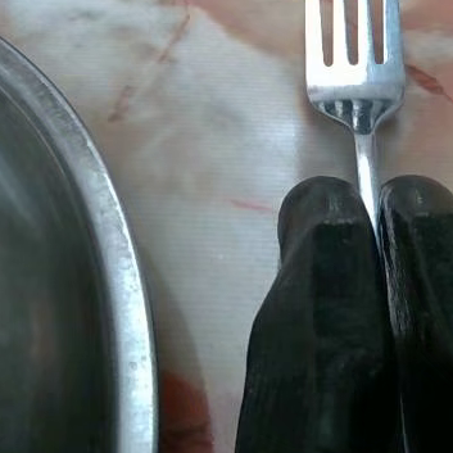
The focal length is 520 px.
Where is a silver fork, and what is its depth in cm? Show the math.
Position in the image: (359, 93)
Endpoints: (306, 75), (404, 75)
Size in pixels = 404 − 306 = 98 px
Actual size ≈ 2.6 cm
Depth = focal length × actual size / size in pixels = 520 × 2.6 / 98 = 13.8 cm
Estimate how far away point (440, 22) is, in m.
0.15
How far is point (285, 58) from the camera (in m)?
0.14
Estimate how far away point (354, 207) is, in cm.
9.4
